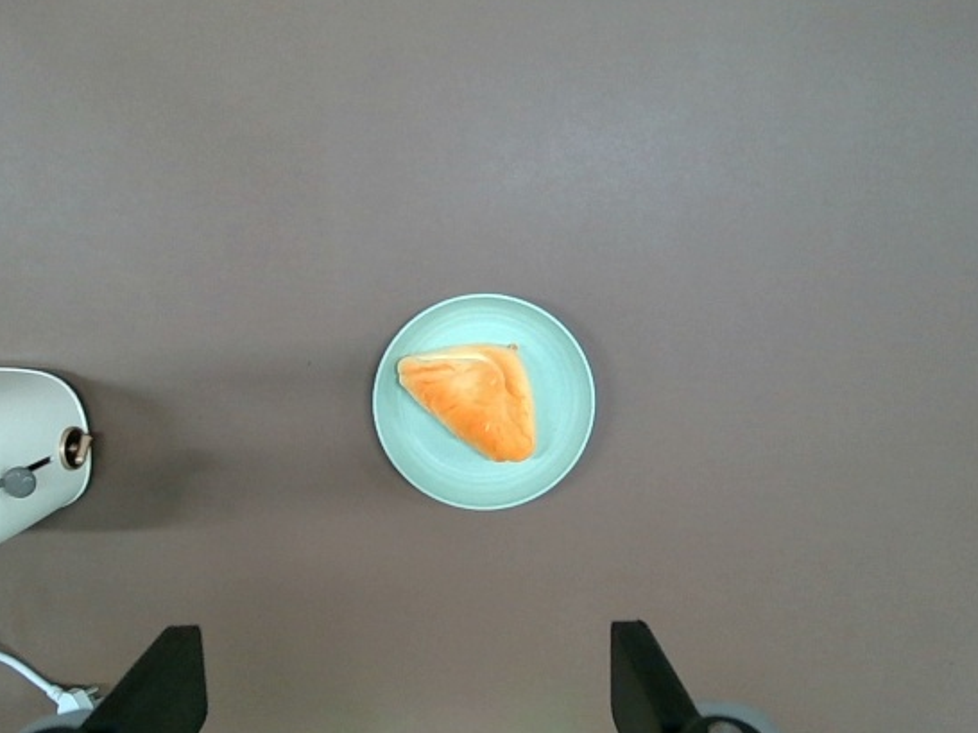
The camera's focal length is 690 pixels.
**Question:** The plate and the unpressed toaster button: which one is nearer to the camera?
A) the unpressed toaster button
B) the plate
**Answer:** A) the unpressed toaster button

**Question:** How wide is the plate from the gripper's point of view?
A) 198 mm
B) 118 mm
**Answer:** A) 198 mm

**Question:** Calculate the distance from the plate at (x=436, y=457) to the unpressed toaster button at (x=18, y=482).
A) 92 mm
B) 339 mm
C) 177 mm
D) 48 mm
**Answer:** B) 339 mm

